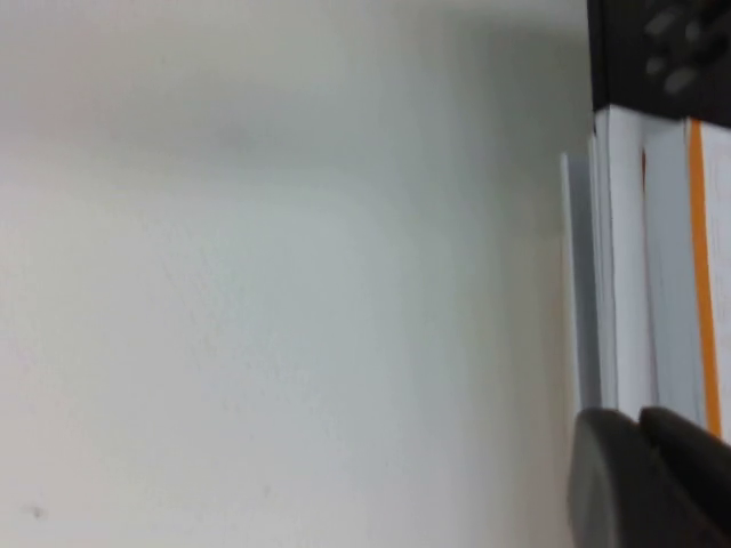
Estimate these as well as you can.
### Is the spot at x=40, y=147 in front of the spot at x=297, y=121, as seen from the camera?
yes

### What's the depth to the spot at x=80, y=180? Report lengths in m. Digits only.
0.210

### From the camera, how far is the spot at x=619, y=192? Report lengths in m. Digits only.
0.220

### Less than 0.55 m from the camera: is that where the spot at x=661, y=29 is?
yes

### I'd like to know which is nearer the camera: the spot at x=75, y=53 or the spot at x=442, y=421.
spot at x=75, y=53

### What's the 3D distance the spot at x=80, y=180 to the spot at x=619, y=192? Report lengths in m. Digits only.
0.167

